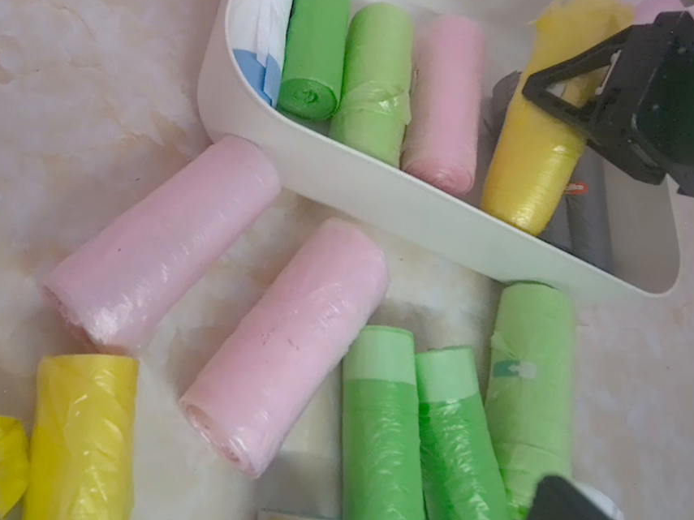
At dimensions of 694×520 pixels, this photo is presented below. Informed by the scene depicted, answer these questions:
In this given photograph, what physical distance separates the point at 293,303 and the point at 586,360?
281 millimetres

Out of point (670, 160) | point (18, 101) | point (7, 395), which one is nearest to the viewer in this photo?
point (7, 395)

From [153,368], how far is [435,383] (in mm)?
159

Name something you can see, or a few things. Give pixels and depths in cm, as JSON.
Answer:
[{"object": "pink roll", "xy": [446, 107], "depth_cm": 39.1}]

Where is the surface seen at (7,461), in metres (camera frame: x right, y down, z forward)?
(-0.132, 0.073, 0.201)

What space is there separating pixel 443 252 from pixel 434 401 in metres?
0.101

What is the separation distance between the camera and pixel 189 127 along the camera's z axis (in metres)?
0.325

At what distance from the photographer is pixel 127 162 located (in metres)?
0.297

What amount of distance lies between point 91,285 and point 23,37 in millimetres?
158

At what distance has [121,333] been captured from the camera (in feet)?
0.770

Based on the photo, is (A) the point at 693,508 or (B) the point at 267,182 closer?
(B) the point at 267,182

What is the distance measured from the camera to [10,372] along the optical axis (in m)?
0.242

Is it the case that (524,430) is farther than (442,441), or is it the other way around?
(524,430)

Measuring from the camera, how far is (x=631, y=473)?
1.502 feet

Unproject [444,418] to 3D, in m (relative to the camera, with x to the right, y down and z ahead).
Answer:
(0.051, 0.081, 0.330)

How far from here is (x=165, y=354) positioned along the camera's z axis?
0.284m

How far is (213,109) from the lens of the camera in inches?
11.70

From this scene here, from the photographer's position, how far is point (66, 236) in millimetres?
269
